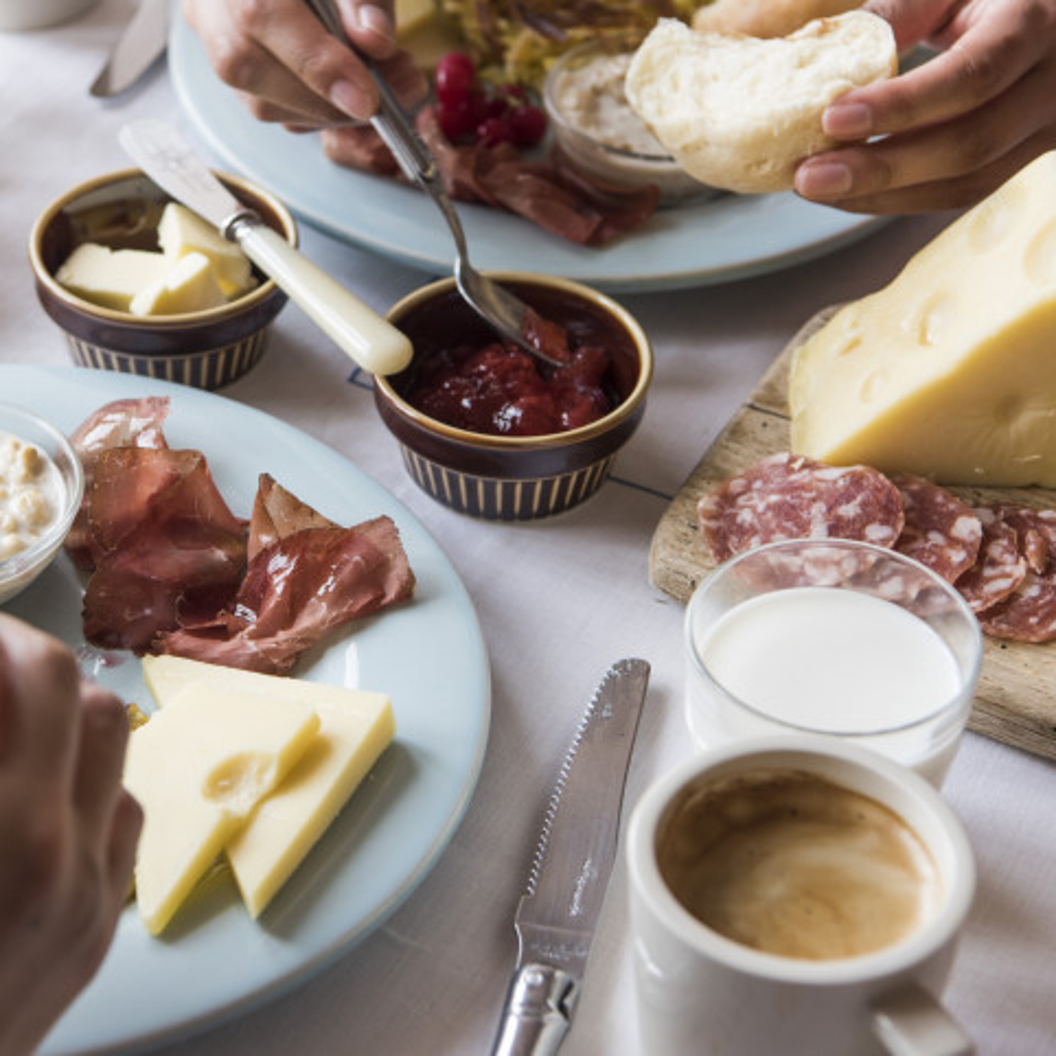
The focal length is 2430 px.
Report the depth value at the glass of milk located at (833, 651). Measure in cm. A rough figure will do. ~65 centimeters
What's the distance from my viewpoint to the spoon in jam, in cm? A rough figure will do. ~81 centimeters
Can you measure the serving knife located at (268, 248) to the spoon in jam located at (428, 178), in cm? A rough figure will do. ~6 centimeters
